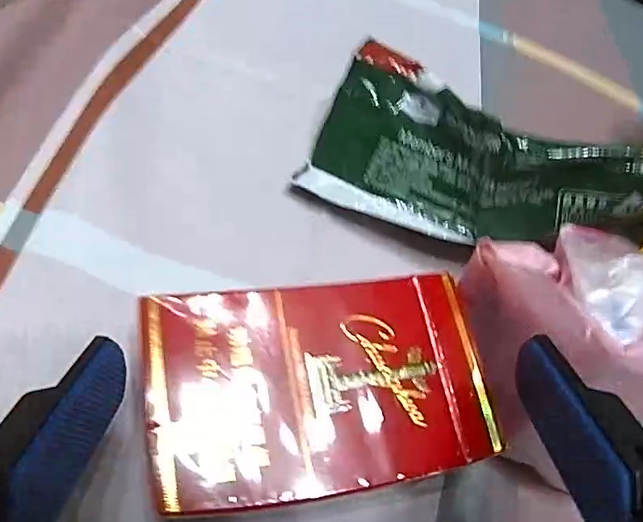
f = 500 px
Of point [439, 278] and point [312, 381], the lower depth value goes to point [312, 381].
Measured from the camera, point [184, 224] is six inches away.
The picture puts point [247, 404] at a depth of four inches.
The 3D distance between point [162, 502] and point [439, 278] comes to four inches.
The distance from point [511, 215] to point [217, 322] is four inches.
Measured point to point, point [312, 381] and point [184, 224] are three inches apart.
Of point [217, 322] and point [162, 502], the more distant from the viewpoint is point [217, 322].
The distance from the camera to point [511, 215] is six inches.
